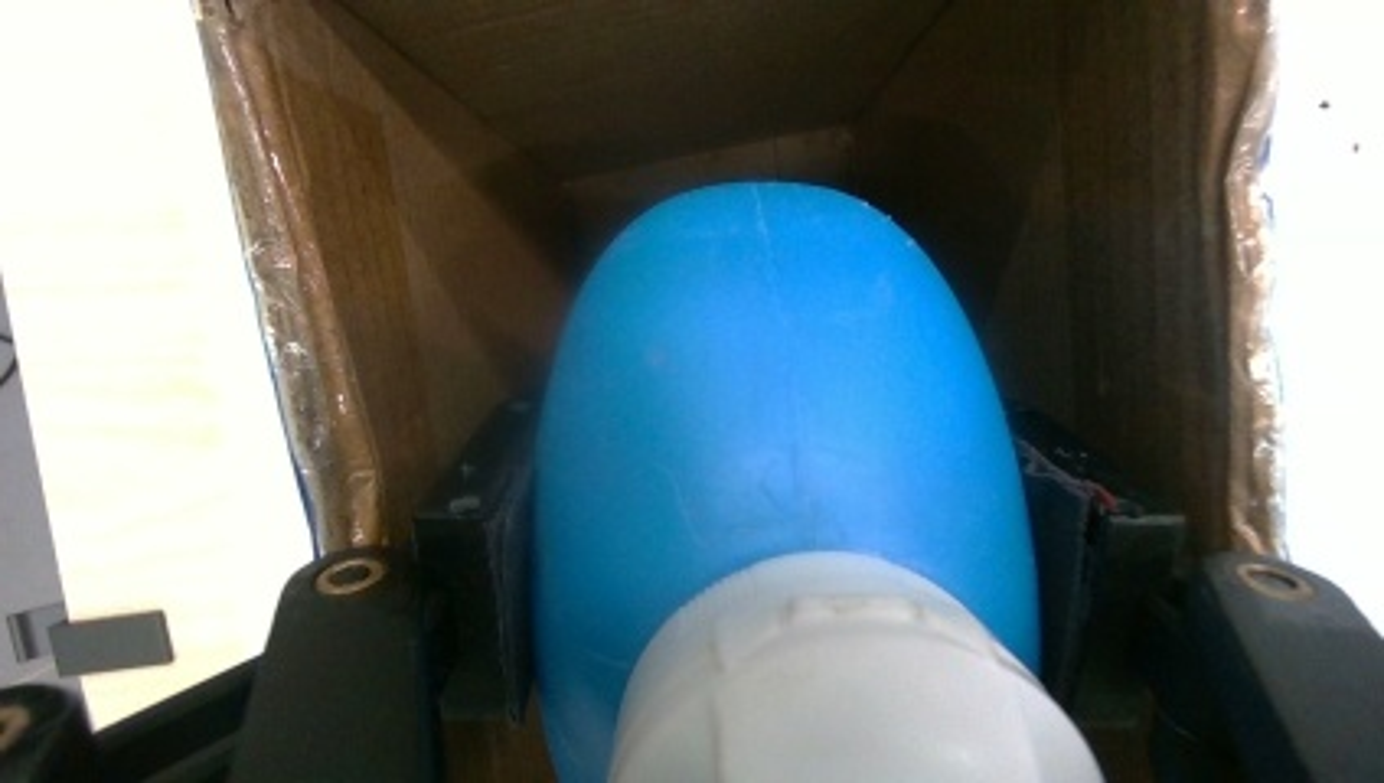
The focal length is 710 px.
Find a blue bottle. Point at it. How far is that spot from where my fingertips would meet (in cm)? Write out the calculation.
Where the fingertips would meet: pixel (752, 439), depth ≈ 11.4 cm
Blue bottle: pixel (775, 419), depth ≈ 7.1 cm
Ahead = object depth - fingertip depth = 7.1 - 11.4 = -4.3 cm
Right of the fingertips ≈ -0.1 cm
Down from the fingertips ≈ -0.5 cm
Straight-line distance = sqrt(ahead^2 + right^2 + down^2) = sqrt((-4.3)^2 + (-0.1)^2 + (-0.5)^2) = 4.3 cm
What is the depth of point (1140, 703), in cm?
7.4
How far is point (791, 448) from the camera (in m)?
0.070
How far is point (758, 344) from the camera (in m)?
0.074
